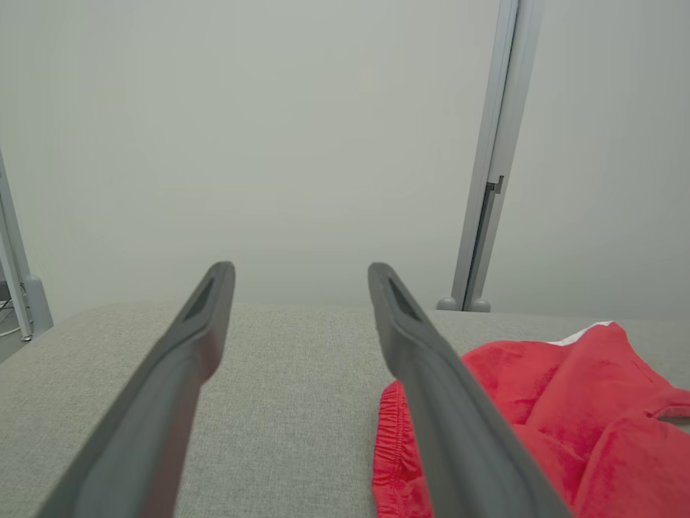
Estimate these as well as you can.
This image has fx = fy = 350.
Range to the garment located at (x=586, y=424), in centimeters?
approximately 27.5 centimeters

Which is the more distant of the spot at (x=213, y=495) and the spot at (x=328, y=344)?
the spot at (x=328, y=344)

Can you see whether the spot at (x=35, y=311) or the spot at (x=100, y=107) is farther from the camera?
the spot at (x=35, y=311)

